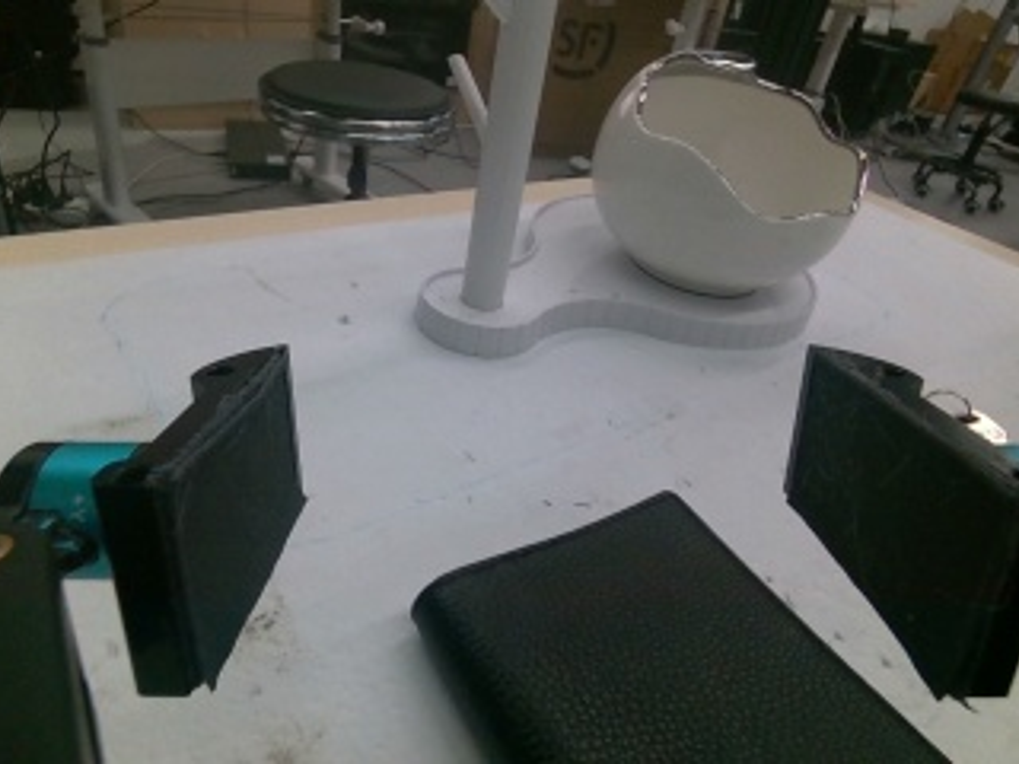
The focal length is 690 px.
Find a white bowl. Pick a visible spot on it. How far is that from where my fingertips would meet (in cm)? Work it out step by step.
Where the fingertips would meet: pixel (543, 427), depth ≈ 11.4 cm
White bowl: pixel (762, 183), depth ≈ 38.0 cm
Ahead = object depth - fingertip depth = 38.0 - 11.4 = 26.6 cm
Right of the fingertips ≈ 14.4 cm
Down from the fingertips ≈ -11.7 cm
Straight-line distance = sqrt(ahead^2 + right^2 + down^2) = sqrt(26.6^2 + 14.4^2 + (-11.7)^2) = 32.4 cm
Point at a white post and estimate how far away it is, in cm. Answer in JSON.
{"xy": [485, 246], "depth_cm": 30.5}
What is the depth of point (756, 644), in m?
0.180
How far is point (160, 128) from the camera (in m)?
2.155
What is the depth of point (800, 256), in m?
0.331
